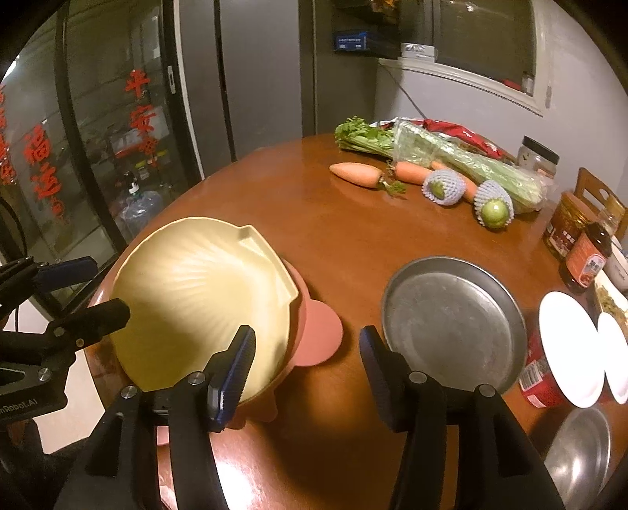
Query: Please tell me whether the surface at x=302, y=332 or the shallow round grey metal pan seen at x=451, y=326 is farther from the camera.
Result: the shallow round grey metal pan seen at x=451, y=326
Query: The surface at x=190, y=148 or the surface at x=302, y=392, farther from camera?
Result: the surface at x=190, y=148
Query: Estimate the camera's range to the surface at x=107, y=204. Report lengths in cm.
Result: roughly 110 cm
